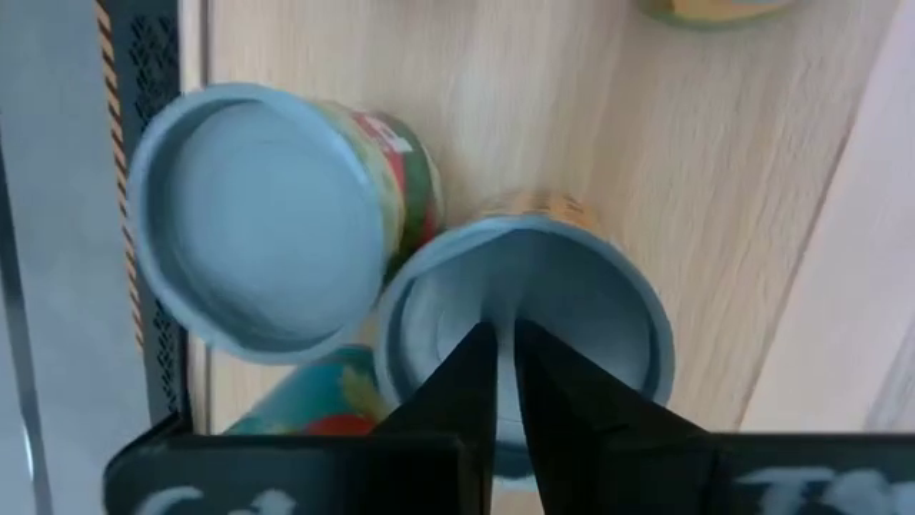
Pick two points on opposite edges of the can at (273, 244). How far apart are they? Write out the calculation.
Real span ≈ 6.1 cm
Opposite edges: (247, 360), (306, 102)
Apparent span = √((306 - 247)² + (360 - 102)²) = 265 px
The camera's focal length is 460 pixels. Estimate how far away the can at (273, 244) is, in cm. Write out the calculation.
Distance = focal length · real span / apparent span = 460 · 6.1 / 265 = 10.6 cm
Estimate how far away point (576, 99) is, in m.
0.14
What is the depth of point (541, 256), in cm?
10.2
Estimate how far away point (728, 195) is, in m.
0.14
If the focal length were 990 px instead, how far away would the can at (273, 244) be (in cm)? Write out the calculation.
Distance = focal length · real span / apparent span = 990 · 6.1 / 265 = 22.8 cm
